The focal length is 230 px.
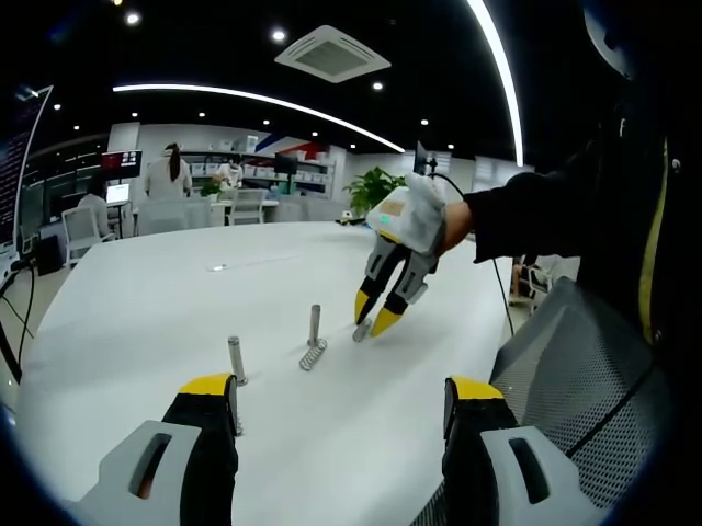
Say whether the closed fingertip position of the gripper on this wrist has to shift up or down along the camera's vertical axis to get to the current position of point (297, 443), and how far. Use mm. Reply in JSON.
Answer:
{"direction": "down", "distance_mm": 89}

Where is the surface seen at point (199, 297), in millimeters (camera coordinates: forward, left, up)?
(366, 272, -48)

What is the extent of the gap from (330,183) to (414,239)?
6.755 meters

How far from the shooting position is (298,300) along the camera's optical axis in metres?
0.421

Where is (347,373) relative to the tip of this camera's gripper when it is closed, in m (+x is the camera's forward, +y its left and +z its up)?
(0.141, 0.002, -0.062)

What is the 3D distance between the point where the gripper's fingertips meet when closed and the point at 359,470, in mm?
106

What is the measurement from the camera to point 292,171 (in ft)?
13.543

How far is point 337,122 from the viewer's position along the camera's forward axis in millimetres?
4371

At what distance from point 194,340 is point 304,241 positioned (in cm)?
68.9

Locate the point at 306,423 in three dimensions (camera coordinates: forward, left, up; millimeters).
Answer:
(180, 37, -141)

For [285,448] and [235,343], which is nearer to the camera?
[285,448]

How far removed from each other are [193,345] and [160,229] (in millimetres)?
1056

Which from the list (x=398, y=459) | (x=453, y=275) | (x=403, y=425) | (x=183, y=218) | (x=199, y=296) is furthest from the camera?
(x=183, y=218)

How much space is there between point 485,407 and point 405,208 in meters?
0.190

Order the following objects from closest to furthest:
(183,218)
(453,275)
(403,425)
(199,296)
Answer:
(403,425)
(199,296)
(453,275)
(183,218)

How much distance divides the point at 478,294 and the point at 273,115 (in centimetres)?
605.4

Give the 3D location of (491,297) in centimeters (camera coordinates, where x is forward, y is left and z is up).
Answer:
(55.3, -40.6, -7.2)

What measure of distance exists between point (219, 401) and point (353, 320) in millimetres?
311

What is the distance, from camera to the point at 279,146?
5603 mm

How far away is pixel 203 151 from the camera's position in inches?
160.37

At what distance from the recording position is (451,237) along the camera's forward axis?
0.270 m

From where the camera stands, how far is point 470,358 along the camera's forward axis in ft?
0.965

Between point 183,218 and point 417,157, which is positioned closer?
point 183,218

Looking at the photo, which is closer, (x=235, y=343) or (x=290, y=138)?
(x=235, y=343)

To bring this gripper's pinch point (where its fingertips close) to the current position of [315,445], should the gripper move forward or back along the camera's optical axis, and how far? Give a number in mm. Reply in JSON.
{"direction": "forward", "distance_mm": 42}

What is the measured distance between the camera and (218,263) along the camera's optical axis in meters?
0.548

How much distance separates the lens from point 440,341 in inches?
13.31
